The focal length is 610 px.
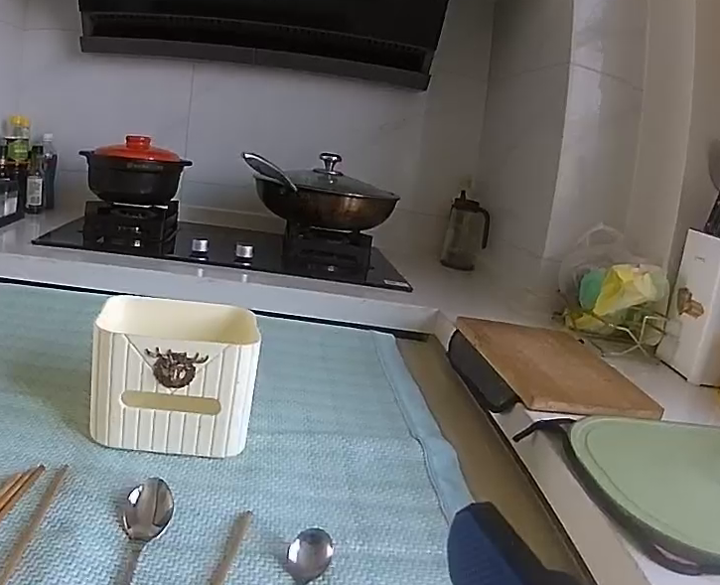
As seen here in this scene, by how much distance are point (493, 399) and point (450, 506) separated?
0.687 feet

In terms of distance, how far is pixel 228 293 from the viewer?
3.408 feet

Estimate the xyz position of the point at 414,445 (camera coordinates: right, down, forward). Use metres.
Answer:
(0.068, 0.175, 0.696)

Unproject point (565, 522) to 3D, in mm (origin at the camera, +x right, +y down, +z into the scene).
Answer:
(213, 216, 547)

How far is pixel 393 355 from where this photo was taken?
3.259ft

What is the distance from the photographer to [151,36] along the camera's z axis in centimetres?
135.2

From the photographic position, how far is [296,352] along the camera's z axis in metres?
0.921

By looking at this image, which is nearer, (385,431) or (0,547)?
(0,547)

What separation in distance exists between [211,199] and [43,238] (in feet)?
1.781

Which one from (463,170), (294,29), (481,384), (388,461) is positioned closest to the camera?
(388,461)

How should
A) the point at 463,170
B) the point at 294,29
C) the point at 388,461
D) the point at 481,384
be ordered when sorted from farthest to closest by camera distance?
the point at 463,170 → the point at 294,29 → the point at 481,384 → the point at 388,461

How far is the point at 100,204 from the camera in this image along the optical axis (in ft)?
4.019

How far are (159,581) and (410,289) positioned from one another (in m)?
0.860

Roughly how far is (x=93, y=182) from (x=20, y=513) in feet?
3.128

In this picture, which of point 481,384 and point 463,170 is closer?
point 481,384

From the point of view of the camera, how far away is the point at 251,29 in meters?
1.363

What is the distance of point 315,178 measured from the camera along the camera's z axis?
1.263 m

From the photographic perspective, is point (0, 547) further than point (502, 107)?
No

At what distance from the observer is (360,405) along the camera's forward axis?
0.785m

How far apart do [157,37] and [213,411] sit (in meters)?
1.136

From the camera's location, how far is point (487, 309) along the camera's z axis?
116.2 centimetres

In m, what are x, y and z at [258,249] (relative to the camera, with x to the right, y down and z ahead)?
(-0.220, -0.093, 1.321)

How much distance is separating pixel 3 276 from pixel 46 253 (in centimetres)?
9.2
